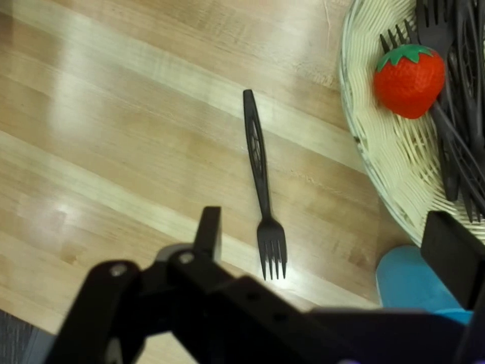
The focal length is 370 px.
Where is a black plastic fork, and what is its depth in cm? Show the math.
Location: (271, 234)
Opposite edges: (253, 92), (276, 278)
Span in the image = √((276 - 253)² + (278 - 92)²) = 187 px
Physical span ≈ 17.1 cm
Distance = focal length · physical span / span in the image = 370 · 17.1 / 187 = 33.8 cm
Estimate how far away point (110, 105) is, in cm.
33.8
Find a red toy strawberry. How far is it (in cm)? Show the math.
Location: (410, 83)
Opposite edges: (378, 63), (438, 94)
Span in the image = √((438 - 378)² + (94 - 63)²) = 68 px
Physical span ≈ 4.5 cm
Distance = focal length · physical span / span in the image = 370 · 4.5 / 68 = 24.5 cm
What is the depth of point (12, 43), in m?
0.34
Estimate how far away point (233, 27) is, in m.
0.30
